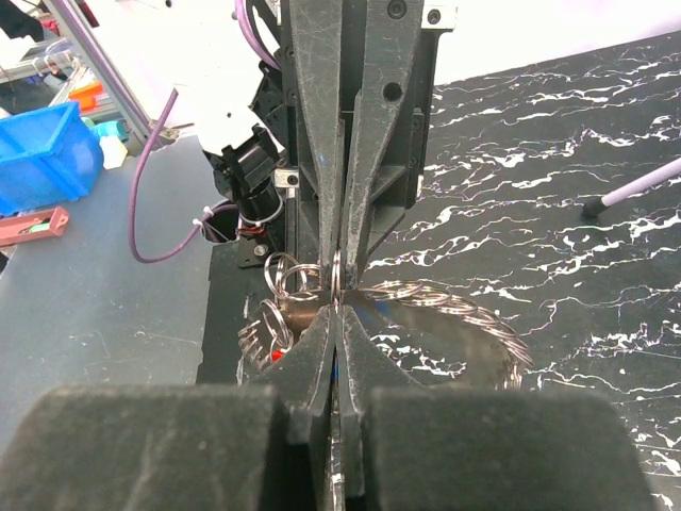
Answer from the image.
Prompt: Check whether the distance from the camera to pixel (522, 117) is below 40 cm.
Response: no

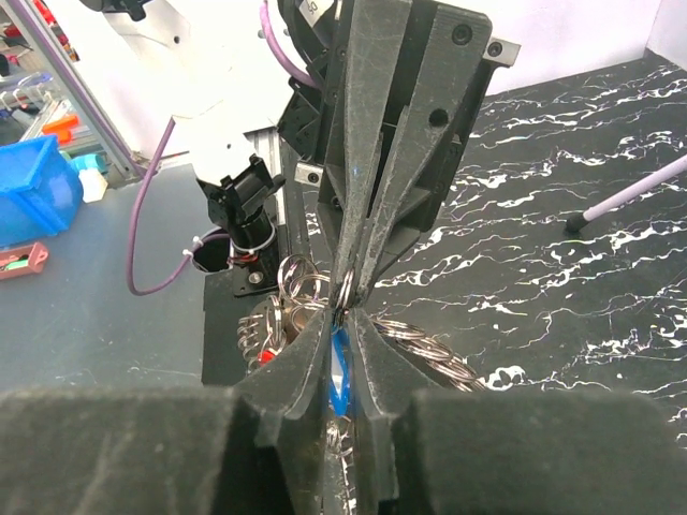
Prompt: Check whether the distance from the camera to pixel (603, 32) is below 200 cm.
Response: yes

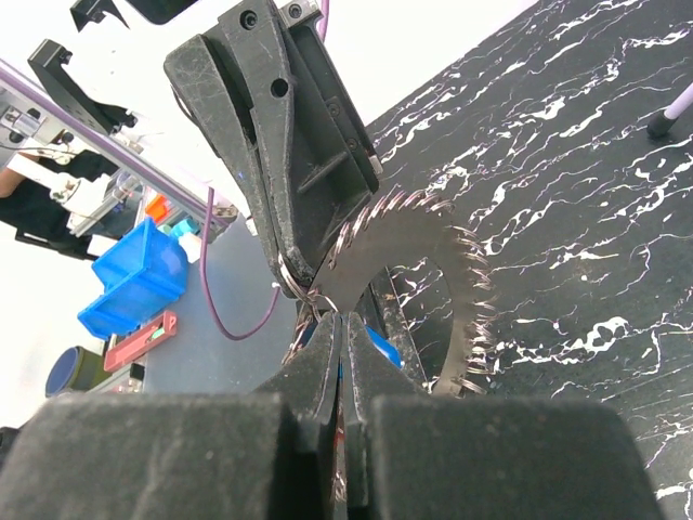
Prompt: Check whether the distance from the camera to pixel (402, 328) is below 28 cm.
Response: no

